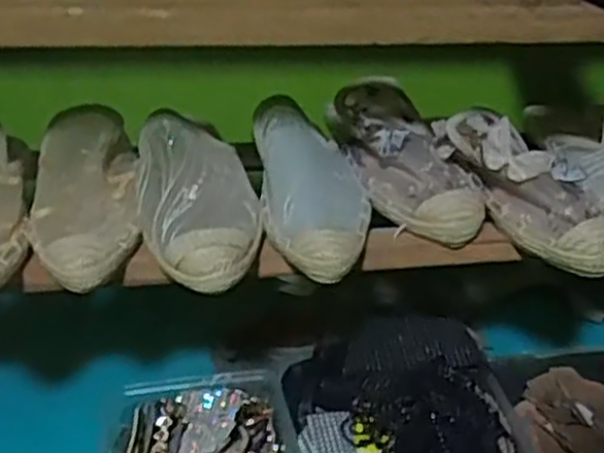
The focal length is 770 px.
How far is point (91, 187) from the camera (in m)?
0.551
